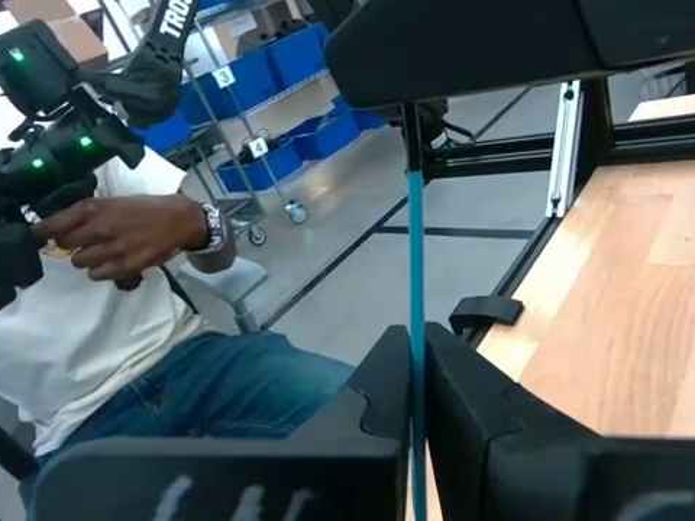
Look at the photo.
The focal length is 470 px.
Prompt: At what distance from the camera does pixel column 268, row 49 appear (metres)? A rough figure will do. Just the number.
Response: 2.7

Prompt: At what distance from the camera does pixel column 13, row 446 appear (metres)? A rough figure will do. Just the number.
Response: 0.8

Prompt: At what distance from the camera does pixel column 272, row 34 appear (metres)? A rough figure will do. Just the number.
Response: 2.9

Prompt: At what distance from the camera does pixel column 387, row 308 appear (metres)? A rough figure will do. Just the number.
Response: 2.0

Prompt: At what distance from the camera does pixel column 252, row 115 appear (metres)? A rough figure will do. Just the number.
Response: 2.8

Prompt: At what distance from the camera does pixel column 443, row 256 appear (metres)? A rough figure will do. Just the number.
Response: 2.1

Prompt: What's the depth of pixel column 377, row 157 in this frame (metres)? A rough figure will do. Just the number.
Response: 3.9

